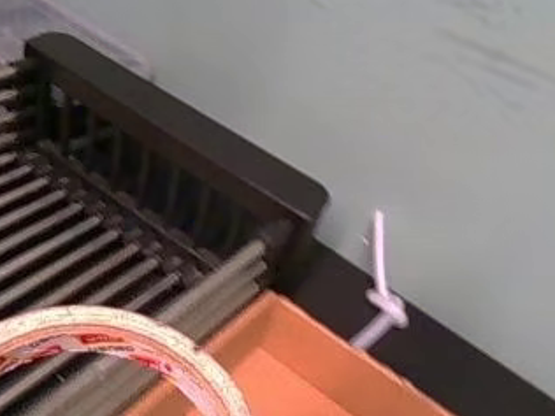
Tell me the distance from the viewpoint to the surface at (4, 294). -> About 14 in
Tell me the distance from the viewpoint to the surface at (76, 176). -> About 17 in
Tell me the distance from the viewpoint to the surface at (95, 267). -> About 15 in
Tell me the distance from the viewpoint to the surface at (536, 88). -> About 14 in
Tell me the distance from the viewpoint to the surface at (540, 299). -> About 15 in
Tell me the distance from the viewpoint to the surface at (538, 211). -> About 15 in
